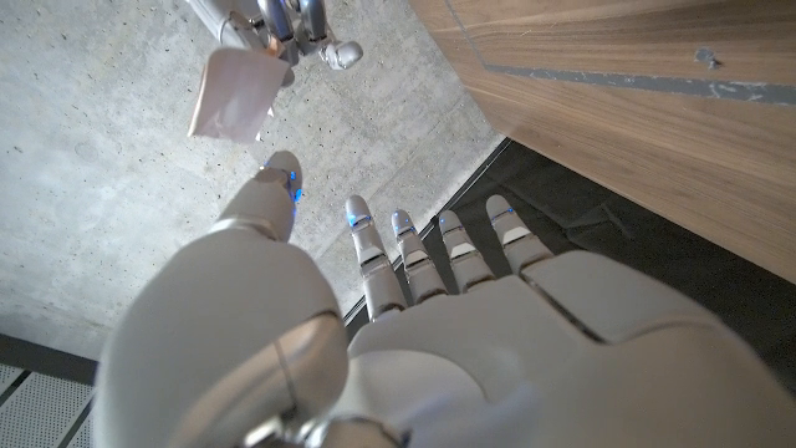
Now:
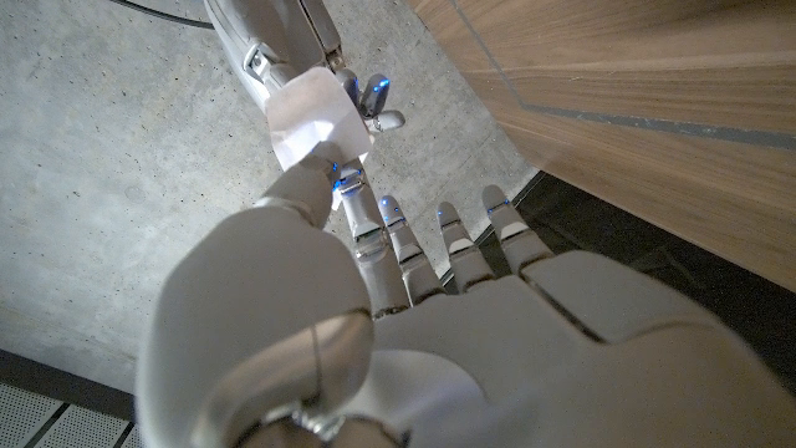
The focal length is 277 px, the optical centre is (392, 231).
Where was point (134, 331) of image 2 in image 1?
[97, 297]
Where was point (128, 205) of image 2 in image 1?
[80, 164]
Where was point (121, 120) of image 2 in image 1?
[63, 67]
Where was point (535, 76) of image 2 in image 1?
[493, 33]
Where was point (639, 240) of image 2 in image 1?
[586, 199]
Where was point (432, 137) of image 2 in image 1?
[401, 100]
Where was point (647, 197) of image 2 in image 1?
[590, 155]
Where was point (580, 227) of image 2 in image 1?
[537, 189]
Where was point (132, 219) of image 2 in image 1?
[85, 179]
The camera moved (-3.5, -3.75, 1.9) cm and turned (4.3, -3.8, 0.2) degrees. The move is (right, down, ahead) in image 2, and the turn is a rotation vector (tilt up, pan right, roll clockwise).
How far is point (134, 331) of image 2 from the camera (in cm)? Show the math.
Same point in image 1: (97, 297)
Lens distortion: small, but non-square pixels can throw off triangulation
Estimated depth ≈ 94.2 cm
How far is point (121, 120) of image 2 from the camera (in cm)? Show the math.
Same point in image 1: (63, 67)
Lens distortion: small, but non-square pixels can throw off triangulation
Estimated depth ≈ 68.7 cm
